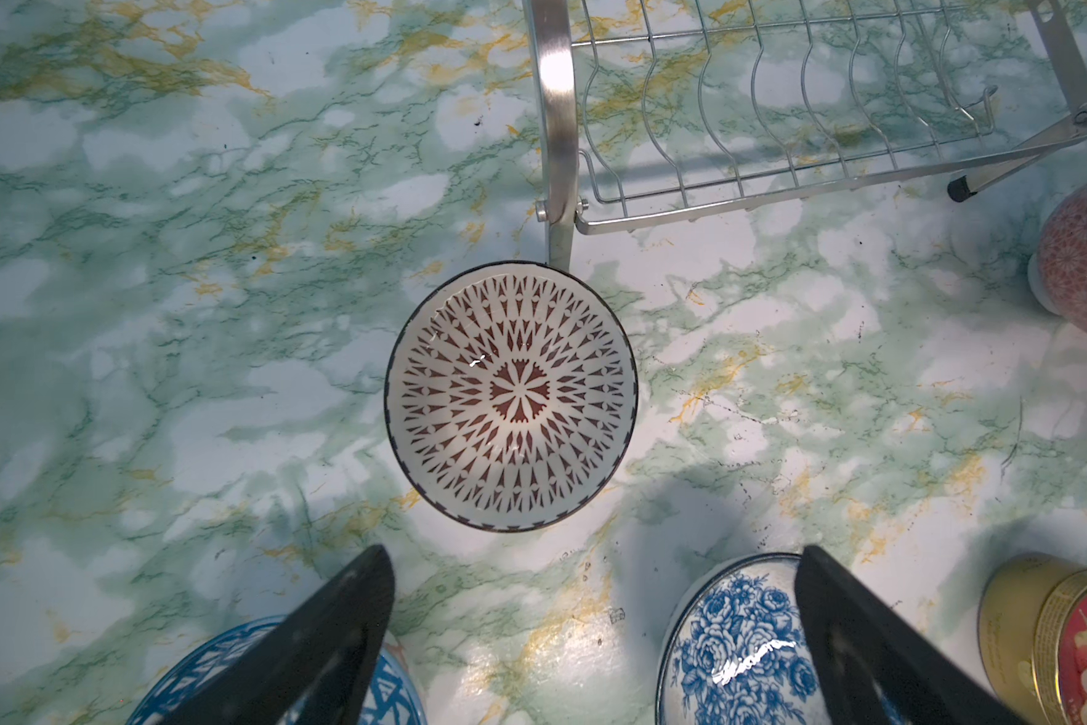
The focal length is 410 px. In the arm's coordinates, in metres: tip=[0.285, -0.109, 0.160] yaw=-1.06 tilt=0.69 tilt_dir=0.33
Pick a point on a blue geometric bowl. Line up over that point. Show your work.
Blue geometric bowl: pixel (391, 698)
Where the gripper would land: (553, 495)
Error right in the image ≈ -0.065 m
Error up in the image ≈ -0.071 m
Image right, in the arm's axes = (cos(yaw), sin(yaw)) = (cos(-1.06), sin(-1.06)) = (0.489, -0.872)
Image up, in the arm's axes = (-sin(yaw), cos(yaw)) = (0.872, 0.489)
Move = error right * image right + error up * image up = -0.065 * (0.489, -0.872) + (-0.071) * (0.872, 0.489) = (-0.094, 0.022) m
Target = tip + move = (0.285, -0.109) + (-0.094, 0.022) = (0.191, -0.087) m
Distance to move = sqrt((-0.094)^2 + 0.022^2) = 0.097 m
Lined up already (within 0.02 m)? 0.097 >= 0.02, so no
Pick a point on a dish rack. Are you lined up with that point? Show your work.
Dish rack: pixel (720, 97)
Where the gripper would land: (553, 495)
Error right in the image ≈ 0.119 m
Error up in the image ≈ 0.247 m
Image right, in the arm's axes = (cos(yaw), sin(yaw)) = (cos(-1.06), sin(-1.06)) = (0.489, -0.872)
Image up, in the arm's axes = (-sin(yaw), cos(yaw)) = (0.872, 0.489)
Move = error right * image right + error up * image up = 0.119 * (0.489, -0.872) + 0.247 * (0.872, 0.489) = (0.274, 0.017) m
Target = tip + move = (0.285, -0.109) + (0.274, 0.017) = (0.559, -0.092) m
Distance to move = sqrt(0.274^2 + 0.017^2) = 0.275 m
Lined up (within 0.02 m)? 0.275 >= 0.02, so no
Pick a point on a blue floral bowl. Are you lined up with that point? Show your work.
Blue floral bowl: pixel (736, 674)
Where the gripper would land: (553, 495)
Error right in the image ≈ 0.104 m
Error up in the image ≈ -0.096 m
Image right, in the arm's axes = (cos(yaw), sin(yaw)) = (cos(-1.06), sin(-1.06)) = (0.489, -0.872)
Image up, in the arm's axes = (-sin(yaw), cos(yaw)) = (0.872, 0.489)
Move = error right * image right + error up * image up = 0.104 * (0.489, -0.872) + (-0.096) * (0.872, 0.489) = (-0.033, -0.138) m
Target = tip + move = (0.285, -0.109) + (-0.033, -0.138) = (0.252, -0.247) m
Distance to move = sqrt((-0.033)^2 + (-0.138)^2) = 0.142 m
Lined up (within 0.02 m)? 0.142 >= 0.02, so no
